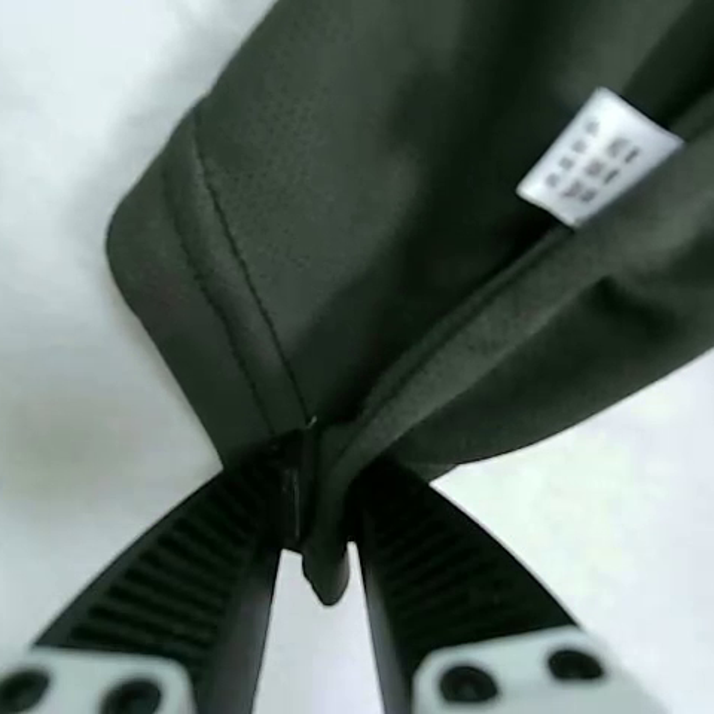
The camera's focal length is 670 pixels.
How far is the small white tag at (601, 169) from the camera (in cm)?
10.7
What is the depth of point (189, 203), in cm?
10.2
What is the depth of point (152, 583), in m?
0.090
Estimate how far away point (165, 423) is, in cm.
12.7
